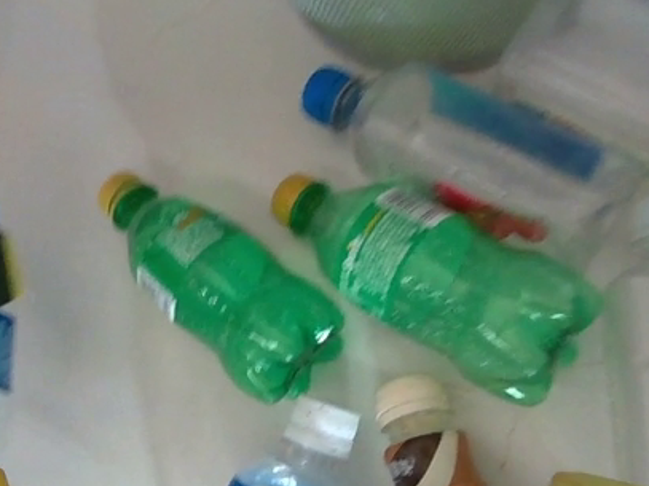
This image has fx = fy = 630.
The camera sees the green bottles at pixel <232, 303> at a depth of 28.8 cm.
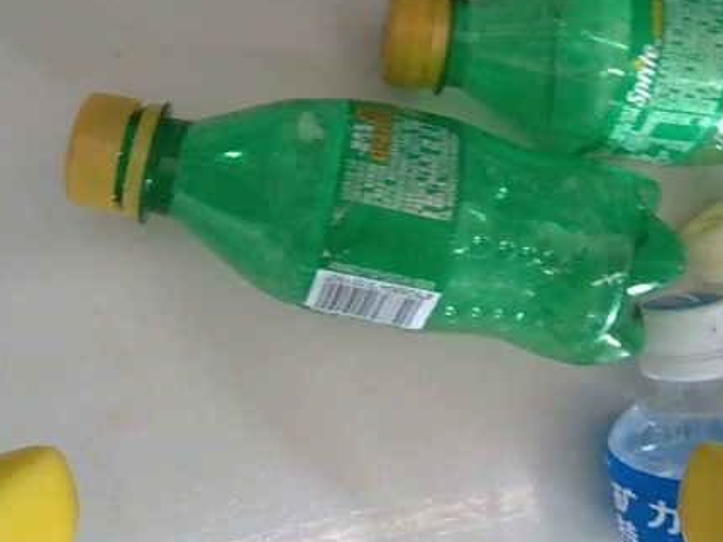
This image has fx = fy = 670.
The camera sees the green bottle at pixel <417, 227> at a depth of 15.6 cm.
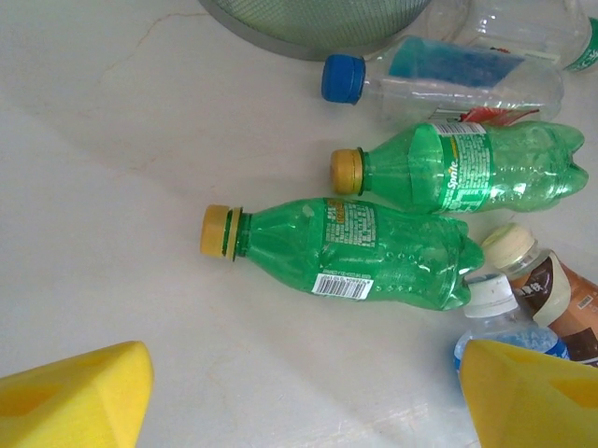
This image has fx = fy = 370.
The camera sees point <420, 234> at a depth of 20.6 cm.
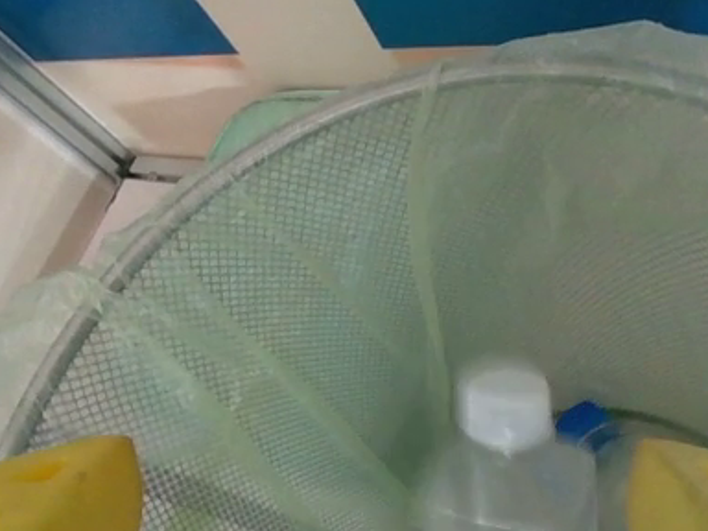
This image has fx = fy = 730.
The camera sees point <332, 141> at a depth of 24.2 cm.
